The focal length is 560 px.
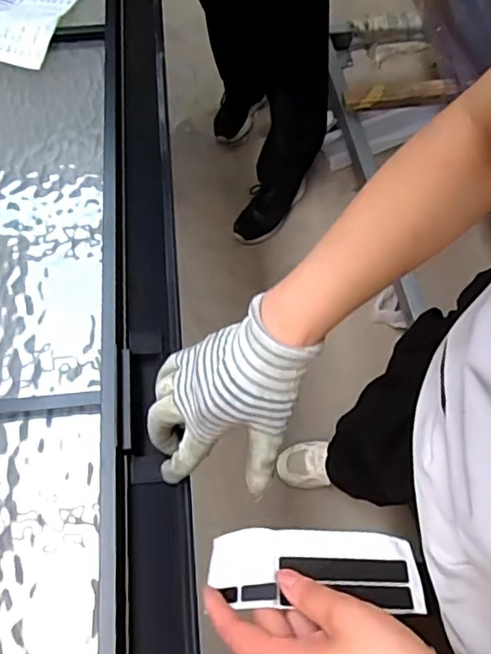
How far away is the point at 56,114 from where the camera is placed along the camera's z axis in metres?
0.62

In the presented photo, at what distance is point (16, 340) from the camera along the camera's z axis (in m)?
0.50

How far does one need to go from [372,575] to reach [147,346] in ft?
0.87

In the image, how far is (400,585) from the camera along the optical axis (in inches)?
14.24

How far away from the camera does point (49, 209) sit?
1.860 feet

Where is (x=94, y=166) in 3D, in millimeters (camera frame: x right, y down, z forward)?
(-163, -172, 599)

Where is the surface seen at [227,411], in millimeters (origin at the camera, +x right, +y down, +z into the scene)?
(-13, 60, 405)

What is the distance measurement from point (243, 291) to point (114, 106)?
84.1cm

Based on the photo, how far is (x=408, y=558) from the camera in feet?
1.23

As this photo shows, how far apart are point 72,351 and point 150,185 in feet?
0.83

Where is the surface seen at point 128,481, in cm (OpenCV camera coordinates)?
(-9.5, 12.4, 45.8)

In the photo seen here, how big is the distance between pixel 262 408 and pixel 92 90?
44.1 centimetres

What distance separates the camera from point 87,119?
2.054 ft

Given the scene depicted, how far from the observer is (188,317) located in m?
1.46

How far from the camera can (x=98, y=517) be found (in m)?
0.44

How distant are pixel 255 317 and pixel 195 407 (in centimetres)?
8.1

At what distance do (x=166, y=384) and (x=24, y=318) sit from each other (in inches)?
6.29

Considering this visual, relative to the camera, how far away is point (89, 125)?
625 mm
